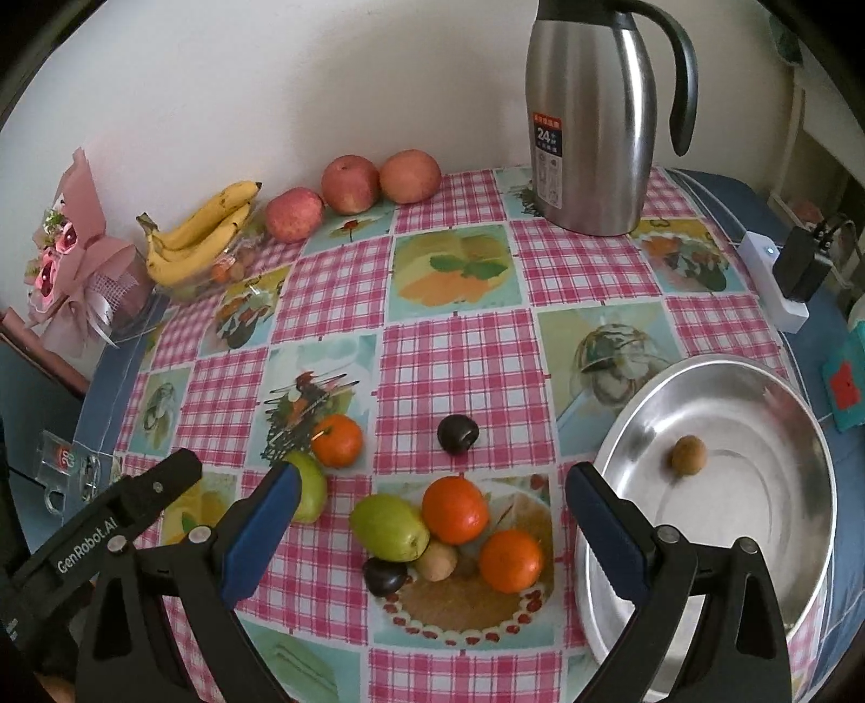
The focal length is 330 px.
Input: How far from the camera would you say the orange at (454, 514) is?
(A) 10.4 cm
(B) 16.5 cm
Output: (B)
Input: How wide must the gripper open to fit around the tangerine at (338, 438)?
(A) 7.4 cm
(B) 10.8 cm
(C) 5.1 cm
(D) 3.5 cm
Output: (D)
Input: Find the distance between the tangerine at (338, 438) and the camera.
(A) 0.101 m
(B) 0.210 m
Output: (B)
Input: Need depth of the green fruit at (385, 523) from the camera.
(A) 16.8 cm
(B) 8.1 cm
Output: (A)
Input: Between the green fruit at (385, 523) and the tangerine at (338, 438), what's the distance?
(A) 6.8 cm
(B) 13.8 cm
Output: (A)
